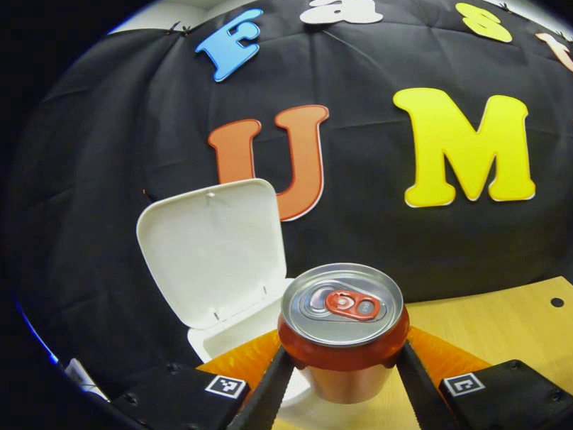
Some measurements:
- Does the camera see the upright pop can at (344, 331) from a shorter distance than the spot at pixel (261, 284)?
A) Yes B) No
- A)
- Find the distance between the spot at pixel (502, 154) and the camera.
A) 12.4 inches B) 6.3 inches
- A)
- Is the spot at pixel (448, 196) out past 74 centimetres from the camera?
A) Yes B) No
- B)
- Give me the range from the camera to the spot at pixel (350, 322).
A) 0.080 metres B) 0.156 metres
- A)
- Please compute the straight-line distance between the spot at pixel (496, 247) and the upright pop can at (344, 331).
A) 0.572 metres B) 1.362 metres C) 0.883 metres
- A)
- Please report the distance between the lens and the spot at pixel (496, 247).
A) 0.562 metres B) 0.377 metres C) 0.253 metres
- B)
